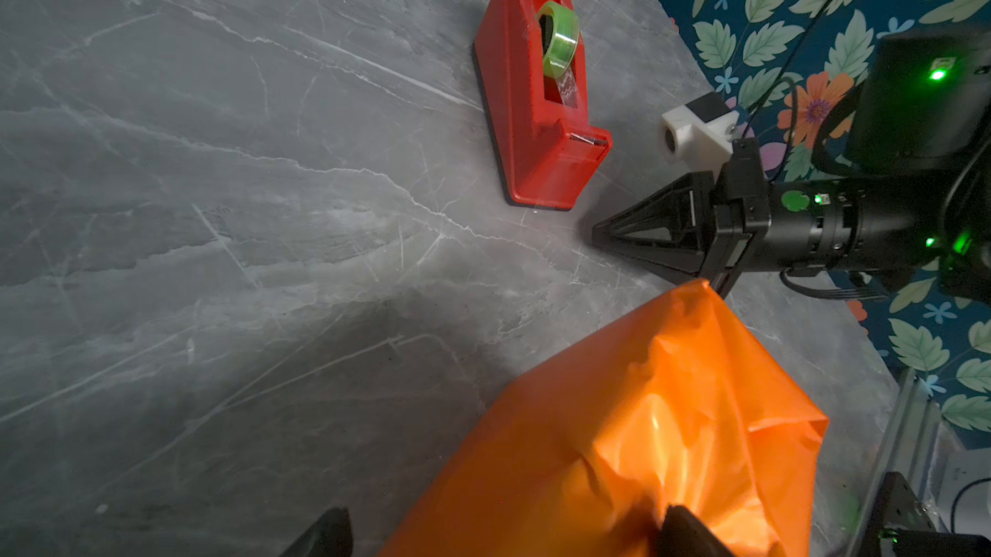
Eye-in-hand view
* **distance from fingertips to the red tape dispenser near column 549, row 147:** 0.214 m
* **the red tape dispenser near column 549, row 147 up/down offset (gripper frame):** 0.070 m up
